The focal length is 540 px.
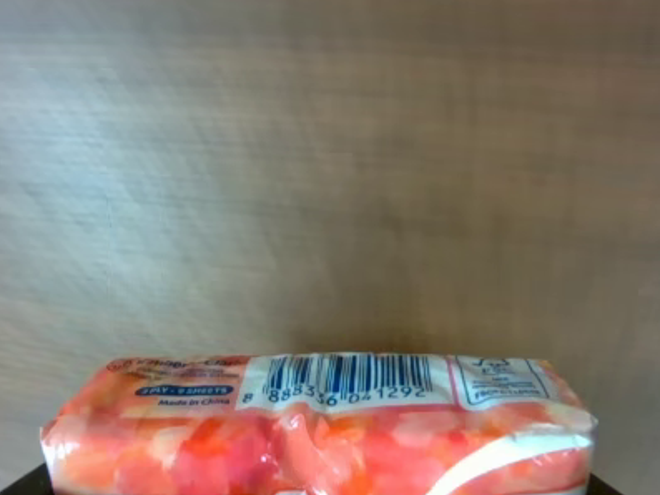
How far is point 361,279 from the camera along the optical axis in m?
0.122

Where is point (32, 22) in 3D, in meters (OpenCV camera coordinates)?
(-0.078, -0.059, 0.139)

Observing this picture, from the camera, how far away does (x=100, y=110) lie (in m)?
0.135

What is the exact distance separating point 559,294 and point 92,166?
115 mm

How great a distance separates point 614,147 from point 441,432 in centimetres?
7.8

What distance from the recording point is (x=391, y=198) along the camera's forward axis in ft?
0.397

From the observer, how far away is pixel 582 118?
0.114 meters

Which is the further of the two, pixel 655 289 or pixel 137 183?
pixel 137 183

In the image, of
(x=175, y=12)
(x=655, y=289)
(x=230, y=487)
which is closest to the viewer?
(x=230, y=487)

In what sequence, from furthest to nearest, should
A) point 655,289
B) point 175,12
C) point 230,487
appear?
point 175,12
point 655,289
point 230,487

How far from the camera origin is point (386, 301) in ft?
0.398

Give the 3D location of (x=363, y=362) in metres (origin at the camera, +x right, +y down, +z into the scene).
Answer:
(0.005, 0.017, 0.081)

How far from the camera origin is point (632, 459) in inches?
4.39

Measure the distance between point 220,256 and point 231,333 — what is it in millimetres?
19

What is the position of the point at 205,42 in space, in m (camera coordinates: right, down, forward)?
(-0.030, -0.049, 0.130)

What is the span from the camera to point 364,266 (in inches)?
4.81

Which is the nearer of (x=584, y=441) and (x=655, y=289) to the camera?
(x=584, y=441)

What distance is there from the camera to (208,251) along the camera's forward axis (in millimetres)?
129

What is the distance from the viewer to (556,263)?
115mm

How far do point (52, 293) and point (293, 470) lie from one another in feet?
0.327

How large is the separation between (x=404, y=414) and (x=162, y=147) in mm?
93

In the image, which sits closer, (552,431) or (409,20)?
(552,431)

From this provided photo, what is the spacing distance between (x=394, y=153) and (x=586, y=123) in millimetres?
40
